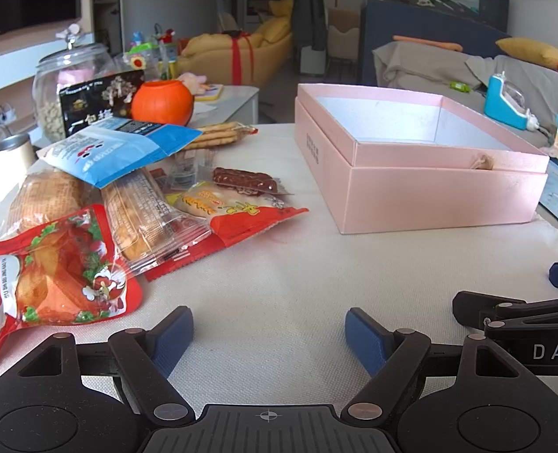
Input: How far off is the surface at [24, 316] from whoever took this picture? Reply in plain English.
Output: Close to 0.140 m.
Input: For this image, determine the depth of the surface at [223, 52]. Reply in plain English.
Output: Around 1.709 m.
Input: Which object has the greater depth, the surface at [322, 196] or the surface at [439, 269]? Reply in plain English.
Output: The surface at [322, 196], it's more distant.
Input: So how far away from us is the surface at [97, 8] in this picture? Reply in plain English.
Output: The camera is 1.930 m from the surface at [97, 8].
